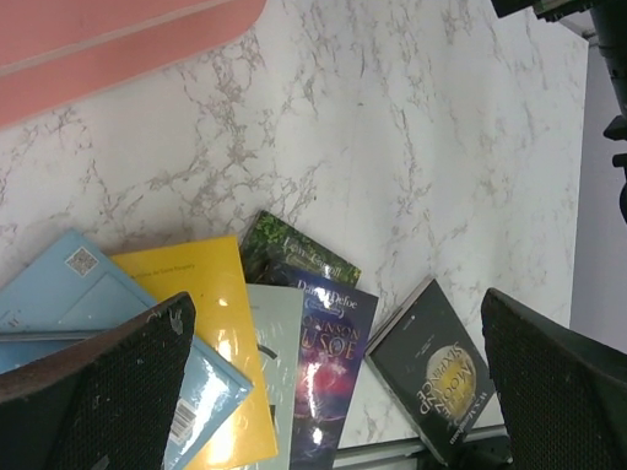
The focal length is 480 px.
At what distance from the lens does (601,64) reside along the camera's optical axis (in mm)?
881

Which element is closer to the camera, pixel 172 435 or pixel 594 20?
pixel 594 20

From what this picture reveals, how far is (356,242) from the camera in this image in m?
0.61

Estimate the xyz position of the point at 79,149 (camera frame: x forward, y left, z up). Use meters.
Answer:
(0.449, 0.214, 0.078)

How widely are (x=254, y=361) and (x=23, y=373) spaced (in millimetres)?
387

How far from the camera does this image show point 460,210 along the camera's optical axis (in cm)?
70.4

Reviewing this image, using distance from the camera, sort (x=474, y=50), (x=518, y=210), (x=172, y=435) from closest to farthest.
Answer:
(x=172, y=435) → (x=474, y=50) → (x=518, y=210)

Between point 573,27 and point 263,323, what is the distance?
81.3 centimetres

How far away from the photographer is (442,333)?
0.66m

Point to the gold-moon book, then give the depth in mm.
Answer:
(438, 365), 648 mm

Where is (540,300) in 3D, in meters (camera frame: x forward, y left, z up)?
(0.804, -0.392, -0.112)

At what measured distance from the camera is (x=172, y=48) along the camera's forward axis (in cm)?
46.4

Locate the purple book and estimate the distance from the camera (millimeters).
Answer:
(328, 360), 545 millimeters

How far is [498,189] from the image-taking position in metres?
0.75

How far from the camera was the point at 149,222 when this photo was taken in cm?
48.1

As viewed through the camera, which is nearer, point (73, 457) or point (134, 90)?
point (73, 457)

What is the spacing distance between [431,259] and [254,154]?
0.970ft

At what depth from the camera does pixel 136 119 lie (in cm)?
47.5

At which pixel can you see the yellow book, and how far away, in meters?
(231, 311), 0.462 meters

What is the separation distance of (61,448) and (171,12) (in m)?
0.28
